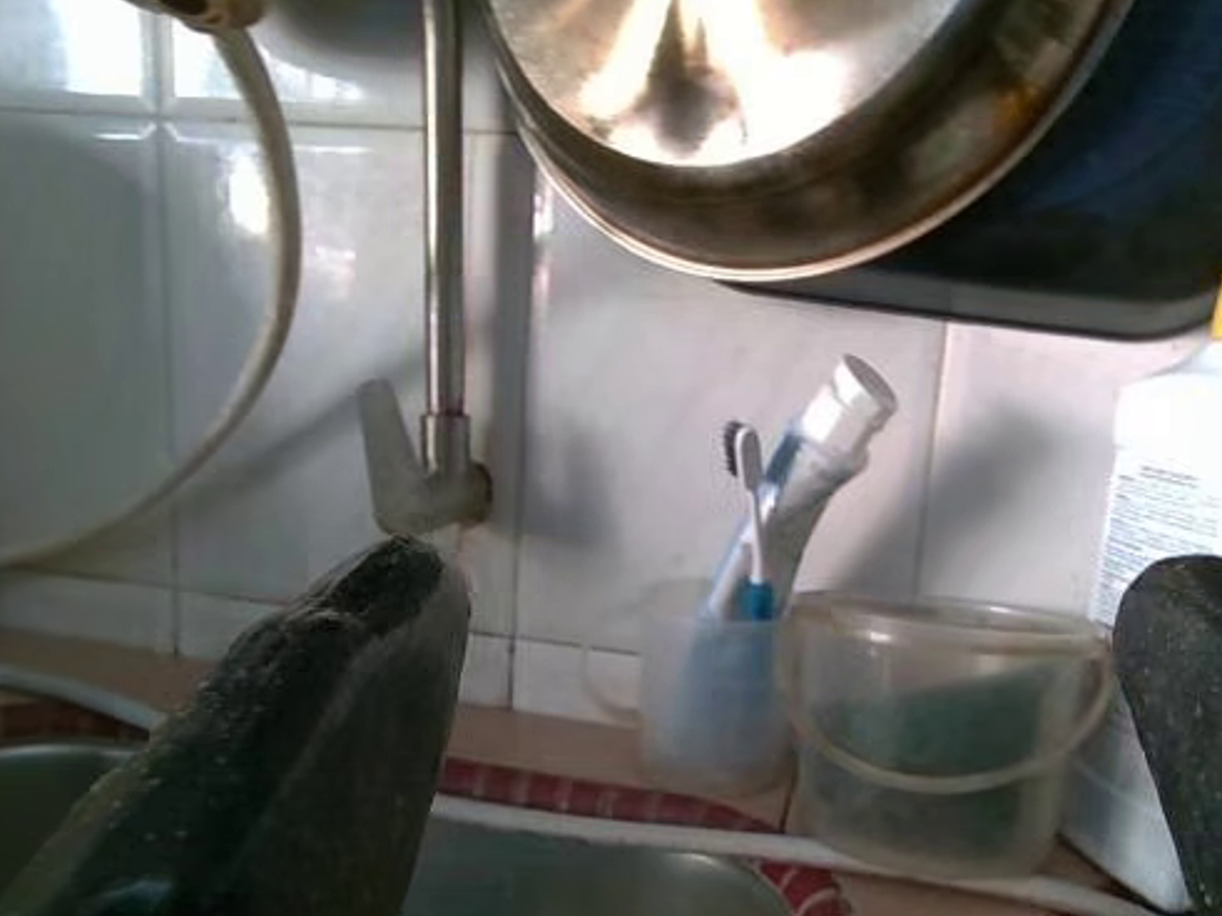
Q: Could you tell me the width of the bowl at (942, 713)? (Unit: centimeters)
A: 10.0 cm
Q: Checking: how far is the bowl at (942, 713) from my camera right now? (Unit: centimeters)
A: 34.5 cm
